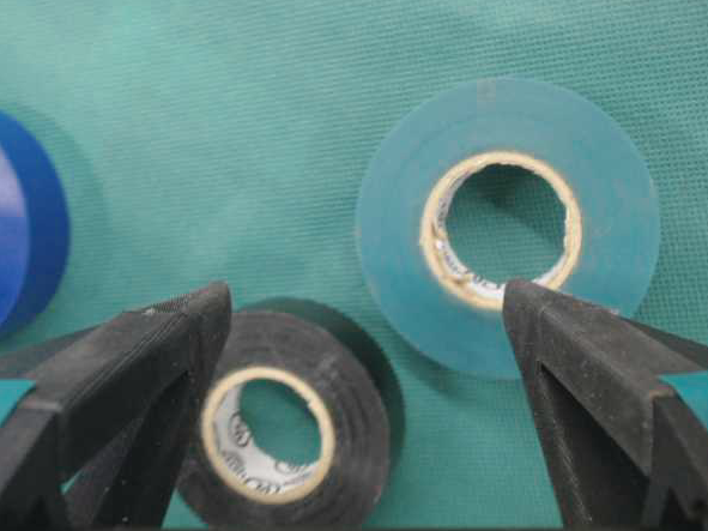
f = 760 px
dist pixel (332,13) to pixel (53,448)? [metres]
0.143 m.
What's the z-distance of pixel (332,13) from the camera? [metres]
0.200 m.
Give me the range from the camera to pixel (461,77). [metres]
0.193 m.
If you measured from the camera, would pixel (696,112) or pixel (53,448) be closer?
Pixel (53,448).
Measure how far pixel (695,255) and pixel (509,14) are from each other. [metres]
0.074 m.
